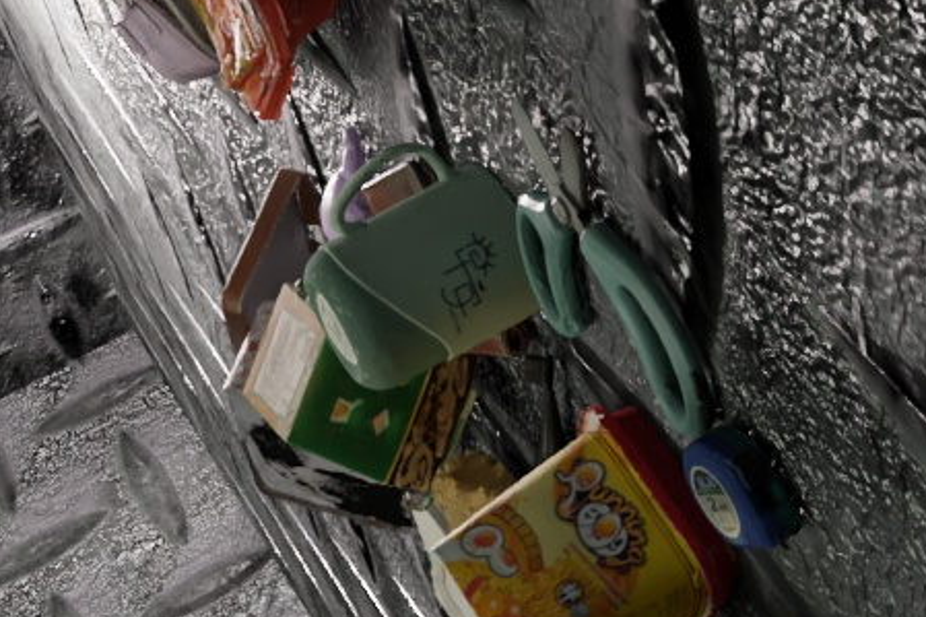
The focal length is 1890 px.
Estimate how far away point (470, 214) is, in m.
1.05
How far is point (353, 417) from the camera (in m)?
1.12
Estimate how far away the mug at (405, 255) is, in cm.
96.9
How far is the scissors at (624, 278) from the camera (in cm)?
85.2
